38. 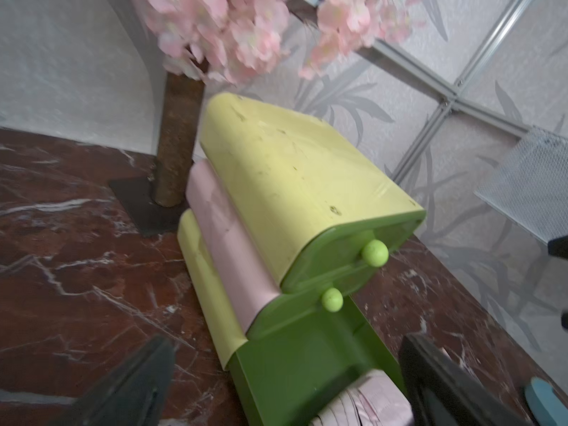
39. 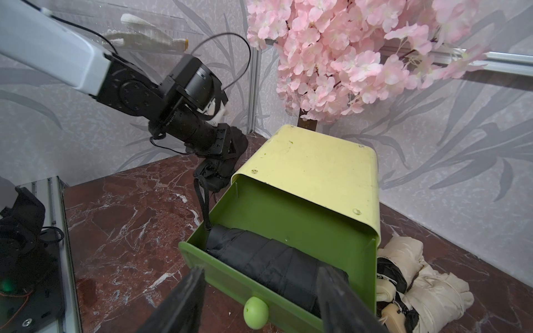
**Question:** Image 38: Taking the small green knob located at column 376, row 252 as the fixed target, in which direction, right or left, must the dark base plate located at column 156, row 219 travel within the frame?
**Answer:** right

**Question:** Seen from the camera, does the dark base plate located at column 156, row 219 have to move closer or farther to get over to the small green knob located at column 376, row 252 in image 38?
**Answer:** closer

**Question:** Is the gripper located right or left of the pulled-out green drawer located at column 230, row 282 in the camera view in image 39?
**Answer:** right

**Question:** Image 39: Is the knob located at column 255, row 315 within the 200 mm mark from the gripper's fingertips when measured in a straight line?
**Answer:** yes

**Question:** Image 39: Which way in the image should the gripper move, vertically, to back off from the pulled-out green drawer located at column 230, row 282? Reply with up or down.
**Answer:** up

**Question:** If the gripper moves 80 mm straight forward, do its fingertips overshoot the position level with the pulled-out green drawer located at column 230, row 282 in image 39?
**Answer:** yes

